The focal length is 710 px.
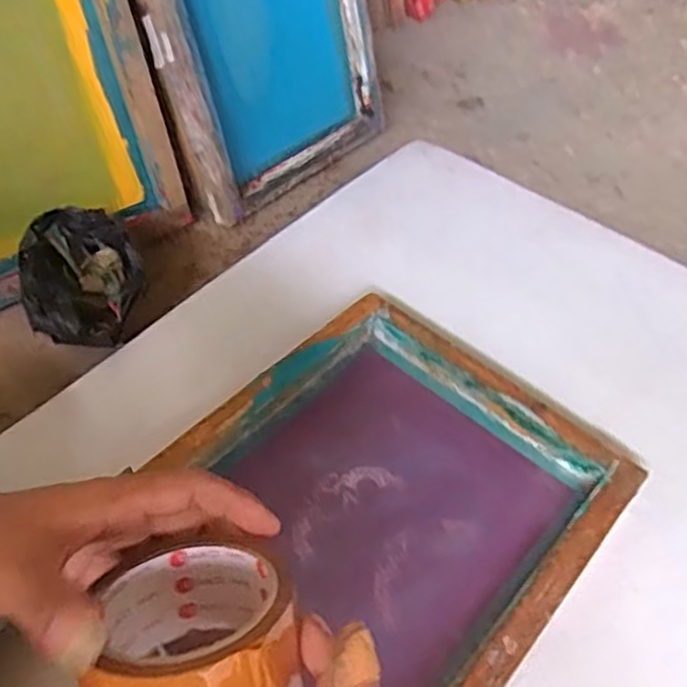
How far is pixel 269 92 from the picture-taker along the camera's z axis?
1021 mm

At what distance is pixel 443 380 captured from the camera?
2.588ft

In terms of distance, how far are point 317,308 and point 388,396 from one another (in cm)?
14.9

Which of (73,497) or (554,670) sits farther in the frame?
(554,670)

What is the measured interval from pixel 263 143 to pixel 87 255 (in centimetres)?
30.6

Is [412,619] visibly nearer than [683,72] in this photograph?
Yes

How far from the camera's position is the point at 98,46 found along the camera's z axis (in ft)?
2.767

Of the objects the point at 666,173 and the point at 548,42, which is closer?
the point at 666,173

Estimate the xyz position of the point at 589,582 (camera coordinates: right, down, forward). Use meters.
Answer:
(0.227, 0.221, 0.663)

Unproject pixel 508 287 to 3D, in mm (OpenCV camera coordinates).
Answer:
(208, -71, 895)

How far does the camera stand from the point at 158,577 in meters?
0.344

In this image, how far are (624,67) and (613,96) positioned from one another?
9.0 centimetres

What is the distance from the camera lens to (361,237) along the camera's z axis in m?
0.929

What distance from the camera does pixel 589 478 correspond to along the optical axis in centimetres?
71.3

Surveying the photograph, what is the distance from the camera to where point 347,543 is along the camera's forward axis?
0.660 metres

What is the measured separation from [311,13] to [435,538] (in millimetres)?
779

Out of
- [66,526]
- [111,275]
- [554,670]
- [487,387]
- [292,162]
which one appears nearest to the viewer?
[66,526]

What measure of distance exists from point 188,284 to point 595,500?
556 millimetres

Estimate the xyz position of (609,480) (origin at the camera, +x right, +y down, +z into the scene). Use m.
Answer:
(0.254, 0.131, 0.687)

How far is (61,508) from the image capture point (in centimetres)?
31.8

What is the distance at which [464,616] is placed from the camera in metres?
0.636

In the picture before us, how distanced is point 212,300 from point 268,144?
29.5 cm

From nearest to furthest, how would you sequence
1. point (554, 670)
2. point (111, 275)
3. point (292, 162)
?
1. point (554, 670)
2. point (111, 275)
3. point (292, 162)
